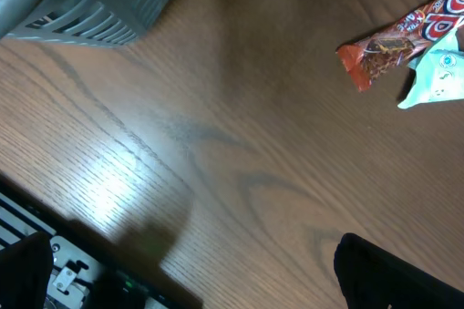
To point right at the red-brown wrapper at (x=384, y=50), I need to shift 19.8 cm right and 2.7 cm up.
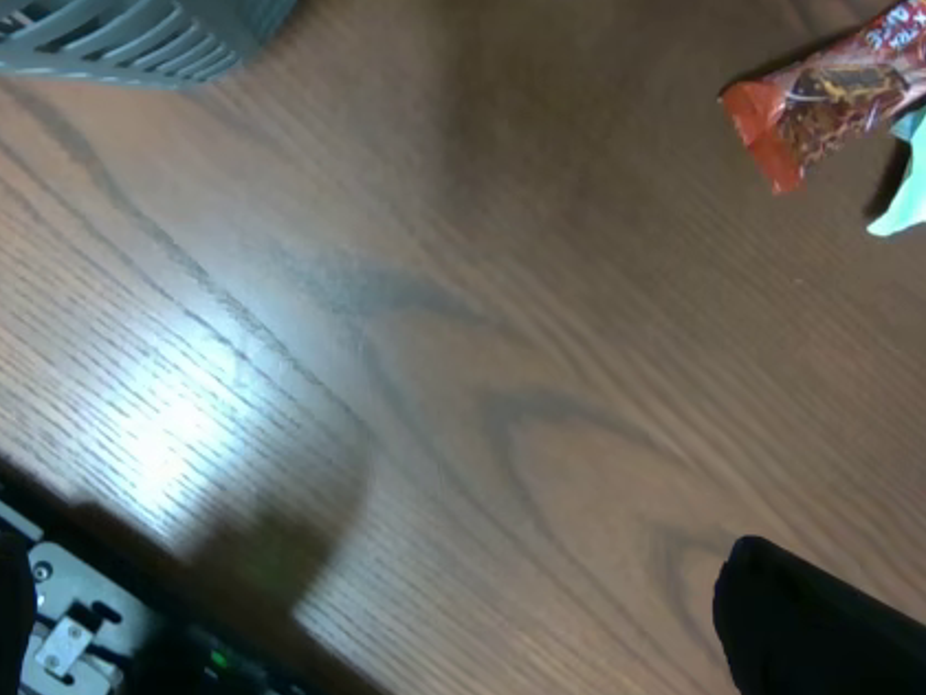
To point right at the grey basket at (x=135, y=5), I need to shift 4.7 cm left and 6.7 cm up.
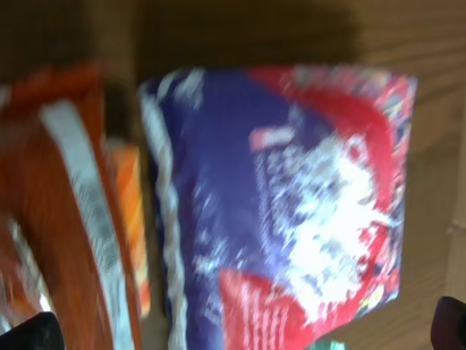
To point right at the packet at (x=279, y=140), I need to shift 1.5 cm right and 3.6 cm up.
